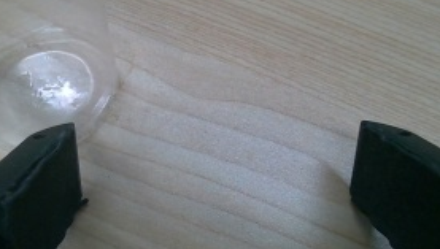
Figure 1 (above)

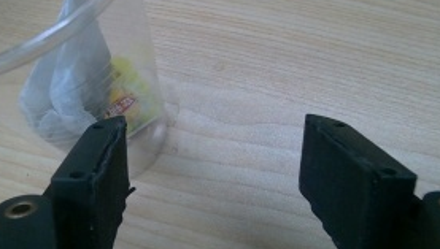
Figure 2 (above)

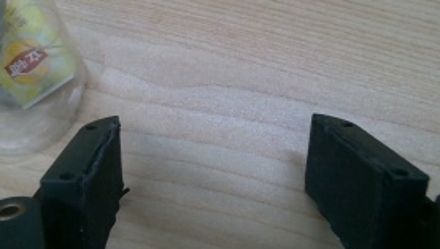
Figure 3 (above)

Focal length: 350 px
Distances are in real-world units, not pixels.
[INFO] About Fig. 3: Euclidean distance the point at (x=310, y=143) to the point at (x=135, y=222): 0.059 m
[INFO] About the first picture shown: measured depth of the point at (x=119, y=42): 0.129 m
